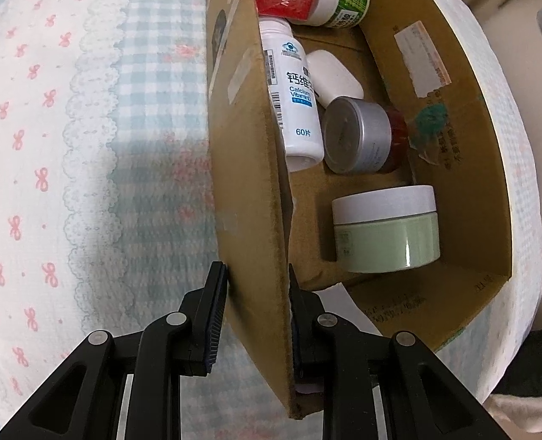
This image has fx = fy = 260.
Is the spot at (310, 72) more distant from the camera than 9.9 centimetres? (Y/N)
Y
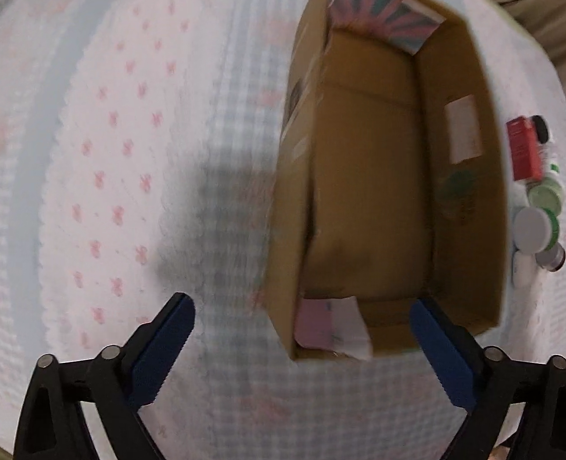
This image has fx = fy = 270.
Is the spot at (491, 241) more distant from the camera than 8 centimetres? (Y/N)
Y
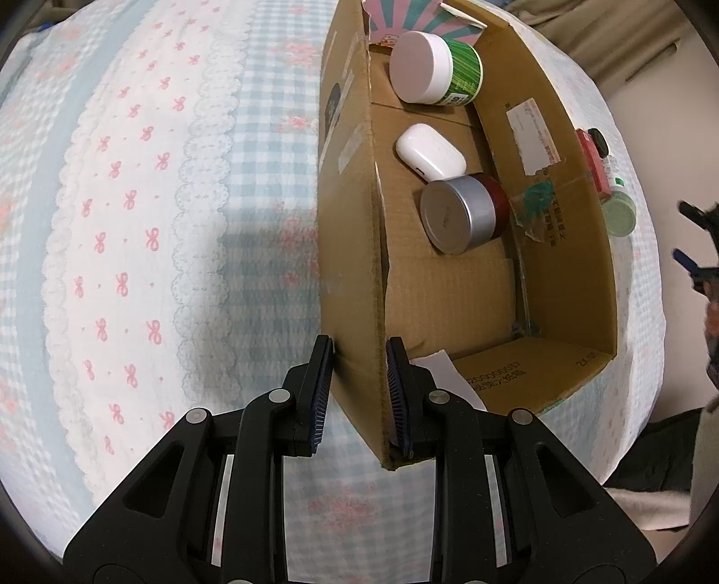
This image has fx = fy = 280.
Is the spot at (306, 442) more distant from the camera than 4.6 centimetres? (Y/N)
Y
